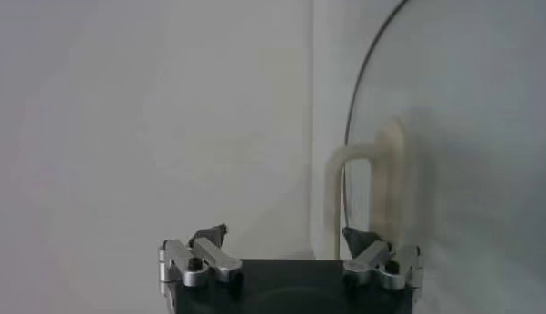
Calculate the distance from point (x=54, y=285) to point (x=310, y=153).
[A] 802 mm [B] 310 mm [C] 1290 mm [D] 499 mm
[D] 499 mm
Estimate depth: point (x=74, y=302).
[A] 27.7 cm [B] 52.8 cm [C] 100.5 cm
[B] 52.8 cm
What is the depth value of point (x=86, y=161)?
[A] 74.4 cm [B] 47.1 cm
[B] 47.1 cm
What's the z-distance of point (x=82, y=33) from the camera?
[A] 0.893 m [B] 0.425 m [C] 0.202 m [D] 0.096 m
[B] 0.425 m
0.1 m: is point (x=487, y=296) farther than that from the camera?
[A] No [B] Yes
[B] Yes
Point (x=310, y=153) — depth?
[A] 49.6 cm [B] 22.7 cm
[A] 49.6 cm
